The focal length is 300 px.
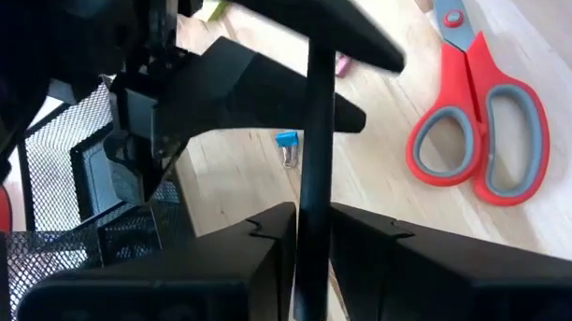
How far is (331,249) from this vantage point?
0.095 meters

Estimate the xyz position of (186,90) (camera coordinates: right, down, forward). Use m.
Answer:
(-0.039, -0.027, 0.118)

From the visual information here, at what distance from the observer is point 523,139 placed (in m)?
0.174

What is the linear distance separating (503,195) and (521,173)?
0.067 feet

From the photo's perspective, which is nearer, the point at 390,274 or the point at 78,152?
the point at 390,274

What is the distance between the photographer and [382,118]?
205mm

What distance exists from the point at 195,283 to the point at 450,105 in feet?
0.608

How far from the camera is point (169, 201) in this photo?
0.230 meters

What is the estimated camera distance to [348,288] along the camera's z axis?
0.082 metres

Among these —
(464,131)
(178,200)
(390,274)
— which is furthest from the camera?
(178,200)

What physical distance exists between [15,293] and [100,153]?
0.155 meters

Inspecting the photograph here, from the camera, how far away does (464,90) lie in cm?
17.9

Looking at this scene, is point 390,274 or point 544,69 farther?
point 544,69

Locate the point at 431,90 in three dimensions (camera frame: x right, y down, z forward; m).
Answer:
(0.095, -0.046, 0.198)

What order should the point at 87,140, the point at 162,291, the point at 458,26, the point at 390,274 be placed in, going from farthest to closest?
the point at 87,140 > the point at 458,26 > the point at 390,274 > the point at 162,291

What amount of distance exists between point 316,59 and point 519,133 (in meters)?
0.147

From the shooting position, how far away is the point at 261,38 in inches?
9.96

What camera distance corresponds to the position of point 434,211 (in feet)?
0.601

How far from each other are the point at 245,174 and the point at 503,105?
0.176 metres

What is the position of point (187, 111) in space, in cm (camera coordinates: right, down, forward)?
(-3.8, -1.9, 11.6)

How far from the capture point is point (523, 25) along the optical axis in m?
0.186

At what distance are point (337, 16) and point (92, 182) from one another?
28.2 centimetres
